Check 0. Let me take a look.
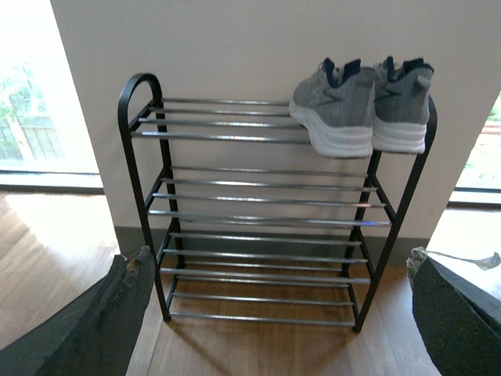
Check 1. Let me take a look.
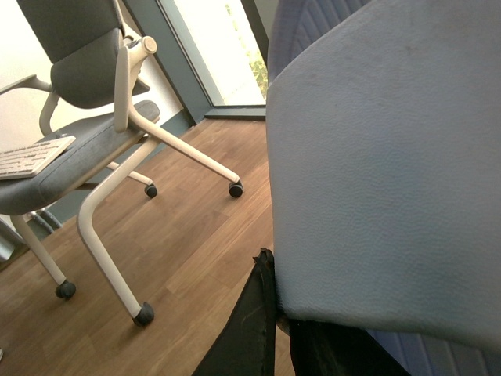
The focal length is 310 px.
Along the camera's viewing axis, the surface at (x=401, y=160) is 6.1 cm out.
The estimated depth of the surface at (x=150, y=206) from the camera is 130.0 cm.
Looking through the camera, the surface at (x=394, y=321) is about 6.0 cm away.
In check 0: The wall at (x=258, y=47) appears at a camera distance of 48.4 cm.
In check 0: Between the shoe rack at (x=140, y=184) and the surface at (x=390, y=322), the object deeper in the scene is the surface at (x=390, y=322).
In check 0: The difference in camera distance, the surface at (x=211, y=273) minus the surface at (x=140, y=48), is 30.8 cm.
